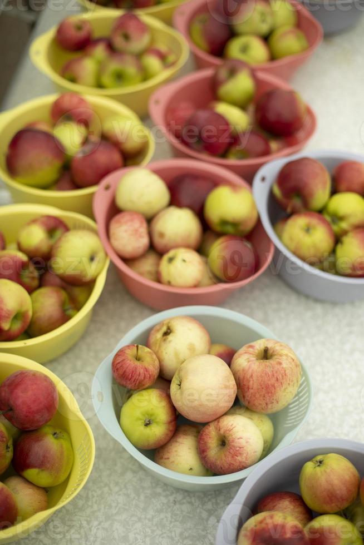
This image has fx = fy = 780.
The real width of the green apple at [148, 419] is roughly 5.8 centimetres.
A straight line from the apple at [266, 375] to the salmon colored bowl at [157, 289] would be 17.7 centimetres long.
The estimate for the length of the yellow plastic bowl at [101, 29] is 22.2 centimetres.
